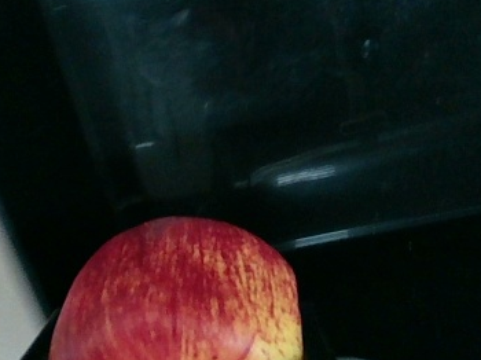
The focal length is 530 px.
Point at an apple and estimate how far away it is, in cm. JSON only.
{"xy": [175, 356], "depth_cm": 11.7}
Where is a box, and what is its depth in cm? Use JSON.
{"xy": [345, 26], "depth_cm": 26.1}
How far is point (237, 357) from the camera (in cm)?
11.8
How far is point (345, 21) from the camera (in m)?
0.26
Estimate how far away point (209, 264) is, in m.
0.13
